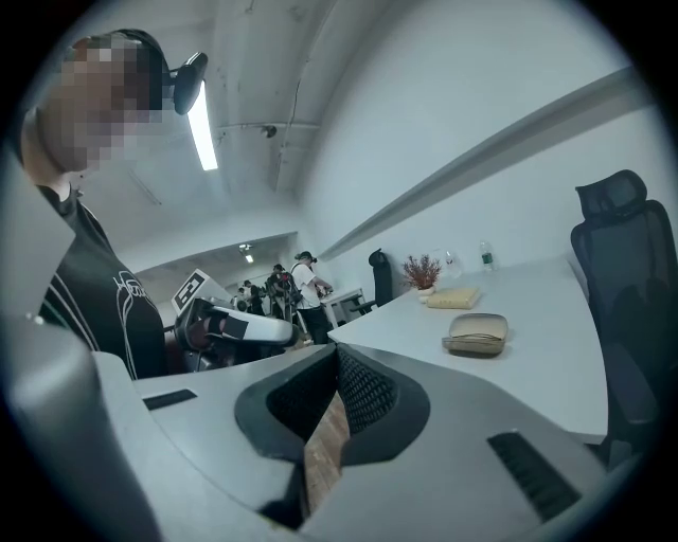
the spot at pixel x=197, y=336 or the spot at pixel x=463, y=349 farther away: The spot at pixel x=463, y=349
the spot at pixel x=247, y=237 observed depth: 2.59 m
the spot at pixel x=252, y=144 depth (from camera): 1.79 m
